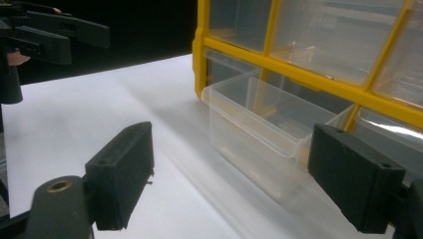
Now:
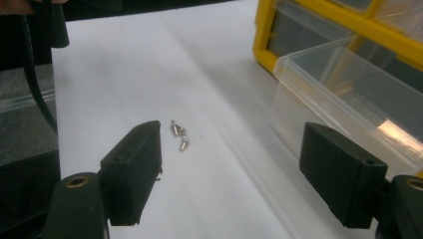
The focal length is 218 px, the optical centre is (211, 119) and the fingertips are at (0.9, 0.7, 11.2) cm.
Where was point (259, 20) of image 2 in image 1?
[196, 67]
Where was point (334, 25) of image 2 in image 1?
[247, 63]
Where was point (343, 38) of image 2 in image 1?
[252, 71]
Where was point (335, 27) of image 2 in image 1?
[248, 65]
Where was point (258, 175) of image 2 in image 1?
[209, 191]
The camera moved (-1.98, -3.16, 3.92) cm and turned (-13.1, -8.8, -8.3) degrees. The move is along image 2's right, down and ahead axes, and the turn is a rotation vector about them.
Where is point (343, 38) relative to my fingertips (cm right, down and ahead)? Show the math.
Same point in image 1: (252, 71)
Lens distortion: small
Without the rotation = (252, 71) rotated by (13.1, 8.8, 8.3) degrees = (304, 21)
Shift in x = 304 - 343 = -39 px
Pixels from centre = 304 - 211 = 93 px
Depth = (focal length × move right - pixels from centre × move ahead) / shift = (218 × (-1.98) - 93 × 3.92) / (-39) = (-431.64 - 364.56) / (-39) = -796.2 / (-39) = 20.4 cm
Right of the camera ≈ 12.6 cm
Down from the camera ≈ -7.7 cm
From the fingertips = (right, down, depth) - fingertips = (12.6, -7.7, 20.4) - (0.9, 0.7, 11.2) = (11.7, -8.4, 9.2) cm
Would closing now pinch that exact spot? no
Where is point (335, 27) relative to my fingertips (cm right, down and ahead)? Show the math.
Same point in image 1: (248, 65)
Lens distortion: small
Without the rotation = (248, 65) rotated by (13.1, 8.8, 8.3) degrees = (301, 14)
Shift in x = 301 - 335 = -34 px
Pixels from centre = 301 - 211 = 90 px
Depth = (focal length × move right - pixels from centre × move ahead) / shift = (218 × (-1.98) - 90 × 3.92) / (-34) = (-431.64 - 352.8) / (-34) = -784.44 / (-34) = 23.1 cm
Right of the camera ≈ 13.4 cm
Down from the camera ≈ -9.9 cm
From the fingertips = (right, down, depth) - fingertips = (13.4, -9.9, 23.1) - (0.9, 0.7, 11.2) = (12.5, -10.6, 11.9) cm
Would closing now pinch that exact spot? no
